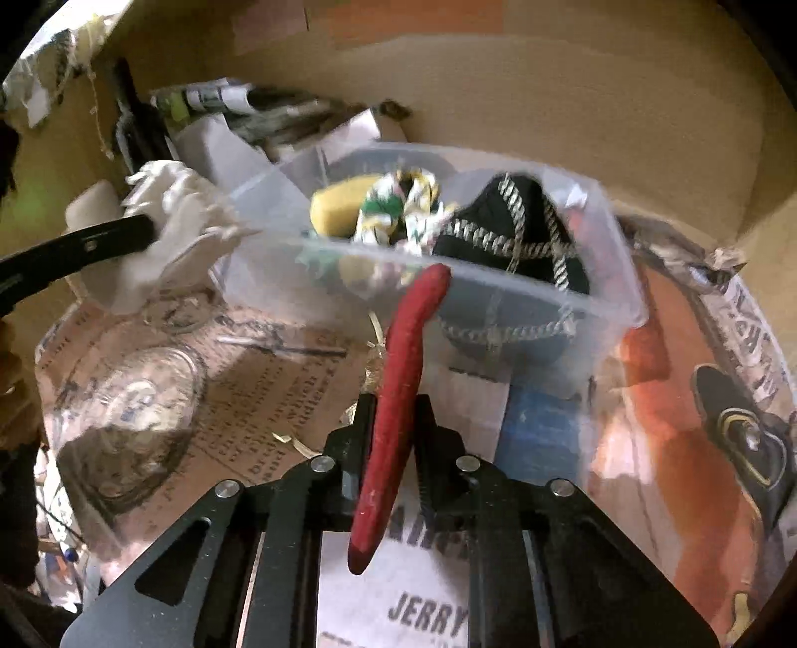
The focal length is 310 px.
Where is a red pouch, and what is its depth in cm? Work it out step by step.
Location: (404, 369)
Endpoints: (373, 413), (414, 423)
Size in the image = √((414 − 373)² + (423 − 413)²) = 42 px
Physical size ≈ 1.2 cm
Distance = focal length × physical size ÷ size in the image = 310 × 1.2 ÷ 42 = 8.9 cm
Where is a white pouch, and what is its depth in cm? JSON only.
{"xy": [170, 235], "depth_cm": 10.4}
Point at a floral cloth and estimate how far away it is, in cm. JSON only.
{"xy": [399, 210], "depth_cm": 19.0}
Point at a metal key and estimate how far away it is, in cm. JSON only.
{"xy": [284, 347], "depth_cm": 18.9}
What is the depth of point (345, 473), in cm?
7.7
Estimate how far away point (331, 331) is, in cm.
19.2
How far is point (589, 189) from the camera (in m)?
0.18
